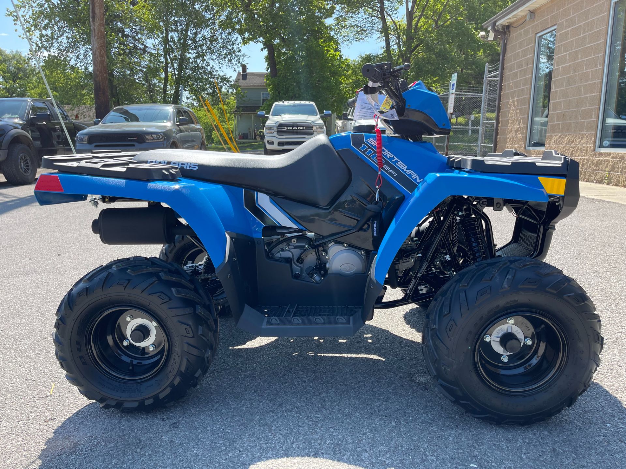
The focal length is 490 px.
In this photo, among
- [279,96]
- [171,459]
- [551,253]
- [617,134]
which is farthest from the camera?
[279,96]

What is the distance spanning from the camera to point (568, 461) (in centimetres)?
215

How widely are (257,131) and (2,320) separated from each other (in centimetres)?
4636

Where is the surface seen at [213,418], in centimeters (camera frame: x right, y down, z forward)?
(-51, 94, 254)

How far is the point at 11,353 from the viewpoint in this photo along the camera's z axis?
10.8 feet

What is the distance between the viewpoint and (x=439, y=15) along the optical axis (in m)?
32.4

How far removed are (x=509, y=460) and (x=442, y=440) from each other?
0.97 ft

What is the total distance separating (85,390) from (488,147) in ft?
51.5

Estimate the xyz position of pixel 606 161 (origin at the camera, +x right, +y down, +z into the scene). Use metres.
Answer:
(5.90, -1.47, 9.95)

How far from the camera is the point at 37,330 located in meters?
3.66

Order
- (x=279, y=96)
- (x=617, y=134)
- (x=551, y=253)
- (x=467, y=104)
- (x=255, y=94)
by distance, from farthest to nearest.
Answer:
1. (x=255, y=94)
2. (x=279, y=96)
3. (x=467, y=104)
4. (x=617, y=134)
5. (x=551, y=253)

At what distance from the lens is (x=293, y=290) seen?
2846 mm

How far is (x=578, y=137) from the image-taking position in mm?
10773

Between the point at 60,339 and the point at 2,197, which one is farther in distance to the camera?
the point at 2,197

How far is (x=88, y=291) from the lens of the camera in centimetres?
249

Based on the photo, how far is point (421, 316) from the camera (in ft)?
12.8

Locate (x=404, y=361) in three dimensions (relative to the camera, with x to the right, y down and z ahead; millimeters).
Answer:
(577, 799, 3119)

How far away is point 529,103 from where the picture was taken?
13078mm

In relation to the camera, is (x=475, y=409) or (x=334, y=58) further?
(x=334, y=58)

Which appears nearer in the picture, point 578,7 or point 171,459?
point 171,459

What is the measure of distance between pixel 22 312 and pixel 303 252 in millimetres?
2621

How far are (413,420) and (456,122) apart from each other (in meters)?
17.9

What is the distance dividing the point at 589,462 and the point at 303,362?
5.30ft
